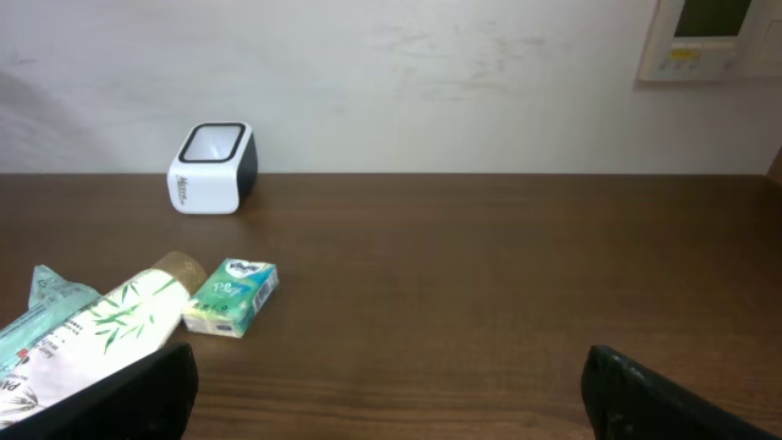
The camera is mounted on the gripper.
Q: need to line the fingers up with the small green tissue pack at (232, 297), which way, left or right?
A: left
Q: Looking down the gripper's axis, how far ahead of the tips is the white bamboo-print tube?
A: roughly 159 mm
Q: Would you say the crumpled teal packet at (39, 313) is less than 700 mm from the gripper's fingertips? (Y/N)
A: Y
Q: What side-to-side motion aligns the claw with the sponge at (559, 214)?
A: no sponge in this image
